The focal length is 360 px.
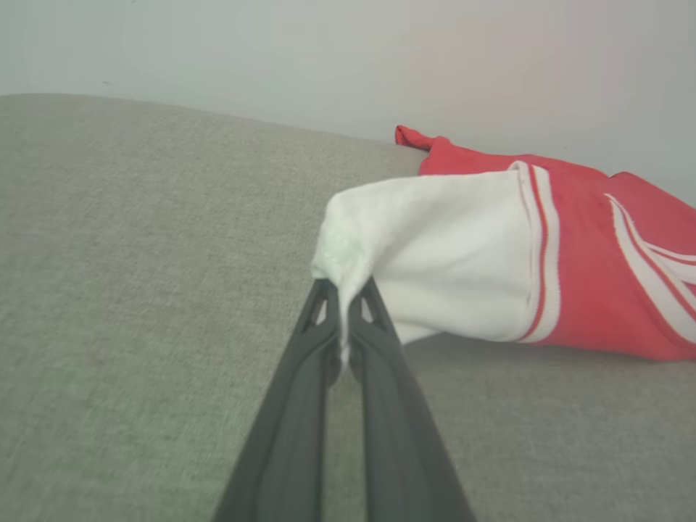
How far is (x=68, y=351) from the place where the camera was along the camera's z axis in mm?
148

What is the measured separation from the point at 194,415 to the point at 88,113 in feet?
0.980

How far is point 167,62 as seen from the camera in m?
0.463

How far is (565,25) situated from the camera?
40.1 centimetres

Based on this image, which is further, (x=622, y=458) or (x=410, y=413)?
(x=622, y=458)

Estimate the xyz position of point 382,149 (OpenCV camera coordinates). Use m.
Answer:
(0.032, -0.106, 0.332)

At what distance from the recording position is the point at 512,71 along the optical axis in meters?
0.442

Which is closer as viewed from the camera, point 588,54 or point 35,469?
point 35,469

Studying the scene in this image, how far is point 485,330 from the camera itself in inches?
5.69

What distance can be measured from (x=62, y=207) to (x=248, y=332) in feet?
0.467

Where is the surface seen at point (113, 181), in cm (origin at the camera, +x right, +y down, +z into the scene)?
(-15.2, -5.1, 22.9)

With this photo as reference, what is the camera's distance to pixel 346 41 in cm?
43.1

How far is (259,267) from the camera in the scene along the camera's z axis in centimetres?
19.3

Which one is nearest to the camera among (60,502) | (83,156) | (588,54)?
(60,502)

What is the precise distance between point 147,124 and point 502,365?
1.063 feet

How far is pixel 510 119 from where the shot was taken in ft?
1.599

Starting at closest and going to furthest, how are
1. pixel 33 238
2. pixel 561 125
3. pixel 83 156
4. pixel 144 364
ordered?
1. pixel 144 364
2. pixel 33 238
3. pixel 83 156
4. pixel 561 125

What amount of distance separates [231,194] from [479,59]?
0.382m

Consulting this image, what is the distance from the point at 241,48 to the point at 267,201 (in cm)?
32.4

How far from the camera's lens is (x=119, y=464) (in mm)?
125

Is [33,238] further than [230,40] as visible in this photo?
No

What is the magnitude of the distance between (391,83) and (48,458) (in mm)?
486

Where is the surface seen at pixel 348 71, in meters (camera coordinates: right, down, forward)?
(0.000, -0.249, 0.455)
